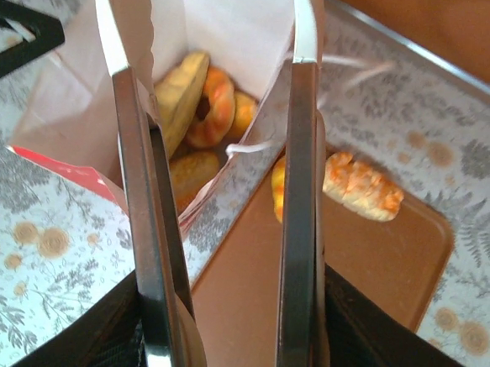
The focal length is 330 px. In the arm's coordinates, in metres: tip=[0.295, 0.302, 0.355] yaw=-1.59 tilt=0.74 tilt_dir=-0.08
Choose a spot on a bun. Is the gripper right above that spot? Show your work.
Bun: at (352, 184)
Where the gripper would land: (216, 264)
Error right in the image ≈ 0.176 m
Error up in the image ≈ 0.096 m
Image right, in the arm's axes = (cos(yaw), sin(yaw)) = (cos(-1.59), sin(-1.59)) = (-0.019, -1.000)
Image up, in the arm's axes = (-sin(yaw), cos(yaw)) = (1.000, -0.019)
Move = error right × image right + error up × image up = 0.176 × (-0.019, -1.000) + 0.096 × (1.000, -0.019) = (0.093, -0.178) m
Goal = tip + move = (0.295, 0.302) + (0.093, -0.178) = (0.388, 0.124) m
Length of the move = √(0.093² + (-0.178)²) = 0.201 m
Lined up (within 0.02 m)? 0.201 ≥ 0.02, so no
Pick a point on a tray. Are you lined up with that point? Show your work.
Tray: at (393, 259)
Where the gripper would land: (216, 264)
Error right in the image ≈ 0.240 m
Error up in the image ≈ 0.001 m
Image right, in the arm's axes = (cos(yaw), sin(yaw)) = (cos(-1.59), sin(-1.59)) = (-0.019, -1.000)
Image up, in the arm's axes = (-sin(yaw), cos(yaw)) = (1.000, -0.019)
Move = error right × image right + error up × image up = 0.240 × (-0.019, -1.000) + 0.001 × (1.000, -0.019) = (-0.004, -0.240) m
Goal = tip + move = (0.295, 0.302) + (-0.004, -0.240) = (0.291, 0.062) m
Length of the move = √((-0.004)² + (-0.240)²) = 0.240 m
Lined up (within 0.02 m)? 0.240 ≥ 0.02, so no
